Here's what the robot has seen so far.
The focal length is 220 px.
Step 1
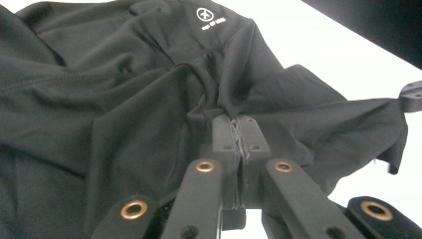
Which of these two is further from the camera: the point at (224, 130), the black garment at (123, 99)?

black garment at (123, 99)

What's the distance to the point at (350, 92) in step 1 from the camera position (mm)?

292

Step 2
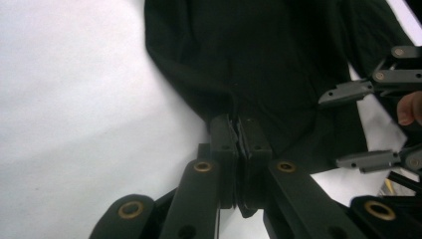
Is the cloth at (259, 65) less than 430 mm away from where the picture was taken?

Yep.

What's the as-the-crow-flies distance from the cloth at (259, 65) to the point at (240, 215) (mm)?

114

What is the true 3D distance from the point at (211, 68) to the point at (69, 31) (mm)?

84

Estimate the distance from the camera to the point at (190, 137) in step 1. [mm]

165

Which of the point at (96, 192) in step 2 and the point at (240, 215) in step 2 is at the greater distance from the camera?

point at (240, 215) in step 2

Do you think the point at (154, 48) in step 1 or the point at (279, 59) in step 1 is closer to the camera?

point at (154, 48) in step 1

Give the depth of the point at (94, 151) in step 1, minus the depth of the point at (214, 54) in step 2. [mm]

-30

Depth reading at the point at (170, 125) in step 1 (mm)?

165

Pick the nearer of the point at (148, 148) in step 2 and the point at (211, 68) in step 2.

point at (148, 148) in step 2

